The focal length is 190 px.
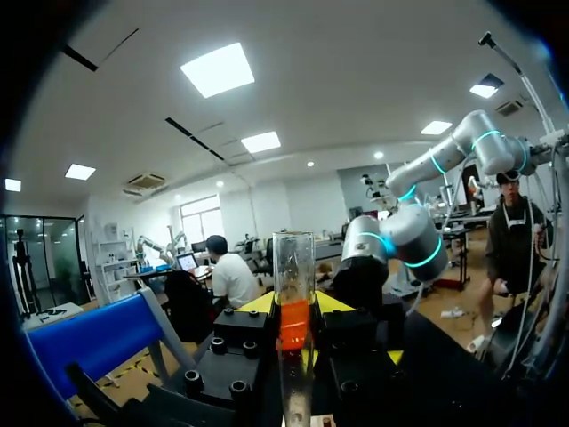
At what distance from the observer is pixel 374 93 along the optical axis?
1972 millimetres

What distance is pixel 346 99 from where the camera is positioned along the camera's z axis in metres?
2.12

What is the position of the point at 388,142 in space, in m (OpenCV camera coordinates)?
(2.179, -1.834, 3.663)

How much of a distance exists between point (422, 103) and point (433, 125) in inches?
41.52

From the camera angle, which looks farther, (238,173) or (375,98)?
(238,173)

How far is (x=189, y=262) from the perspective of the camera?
1.99 meters

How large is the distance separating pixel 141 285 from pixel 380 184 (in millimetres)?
5447

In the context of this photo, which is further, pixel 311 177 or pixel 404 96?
pixel 311 177

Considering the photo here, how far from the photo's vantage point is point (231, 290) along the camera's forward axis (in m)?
1.64

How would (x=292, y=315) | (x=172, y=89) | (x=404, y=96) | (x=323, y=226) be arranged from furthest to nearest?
(x=323, y=226) > (x=404, y=96) > (x=172, y=89) > (x=292, y=315)

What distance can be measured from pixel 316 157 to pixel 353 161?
1.29 m

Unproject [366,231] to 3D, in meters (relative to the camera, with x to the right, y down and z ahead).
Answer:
(0.158, 0.019, 0.388)

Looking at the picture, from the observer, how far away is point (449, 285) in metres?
1.63

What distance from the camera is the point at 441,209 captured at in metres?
3.85

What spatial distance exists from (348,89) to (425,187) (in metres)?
4.63

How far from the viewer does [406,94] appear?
1.91m

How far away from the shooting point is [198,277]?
70.01 inches

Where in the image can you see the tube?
(294, 310)
